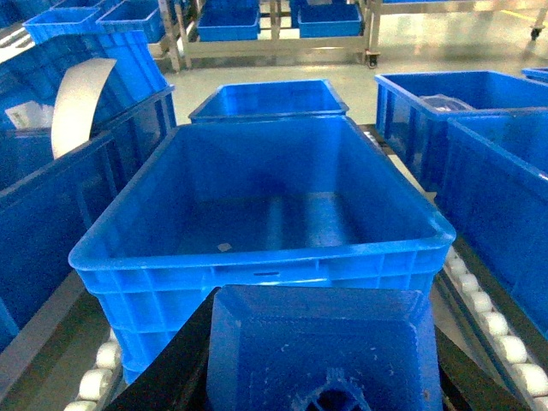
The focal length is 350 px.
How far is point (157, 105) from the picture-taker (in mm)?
934

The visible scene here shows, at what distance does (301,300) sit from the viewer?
69 mm

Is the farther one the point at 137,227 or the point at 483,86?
the point at 483,86

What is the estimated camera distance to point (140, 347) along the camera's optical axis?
0.319 m

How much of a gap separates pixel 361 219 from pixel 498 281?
0.204 m

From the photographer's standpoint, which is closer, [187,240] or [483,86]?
[187,240]

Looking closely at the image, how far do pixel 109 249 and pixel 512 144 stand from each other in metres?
0.671

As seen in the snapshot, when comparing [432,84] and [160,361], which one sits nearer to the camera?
[160,361]

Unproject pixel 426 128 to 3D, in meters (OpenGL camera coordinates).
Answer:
(0.285, 0.172, -0.679)

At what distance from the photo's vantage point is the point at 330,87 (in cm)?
92.7

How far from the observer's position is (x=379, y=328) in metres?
0.062

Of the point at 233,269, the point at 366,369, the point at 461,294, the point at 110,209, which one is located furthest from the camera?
the point at 461,294

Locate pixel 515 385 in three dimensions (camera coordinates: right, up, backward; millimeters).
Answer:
(243, -179, -359)

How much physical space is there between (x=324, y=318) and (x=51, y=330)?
0.459 m

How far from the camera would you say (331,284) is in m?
0.294

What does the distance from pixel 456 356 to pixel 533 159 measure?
722 millimetres

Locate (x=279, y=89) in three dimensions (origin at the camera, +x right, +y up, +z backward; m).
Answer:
(-0.009, 0.379, -1.037)

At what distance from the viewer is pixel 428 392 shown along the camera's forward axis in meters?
0.061

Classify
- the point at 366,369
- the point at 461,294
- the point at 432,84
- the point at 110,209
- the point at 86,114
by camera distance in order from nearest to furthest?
the point at 366,369
the point at 110,209
the point at 461,294
the point at 86,114
the point at 432,84

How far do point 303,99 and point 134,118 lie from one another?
495mm

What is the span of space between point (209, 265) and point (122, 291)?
8.0cm

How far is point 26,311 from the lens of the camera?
1.394ft

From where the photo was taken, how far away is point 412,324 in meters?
0.062
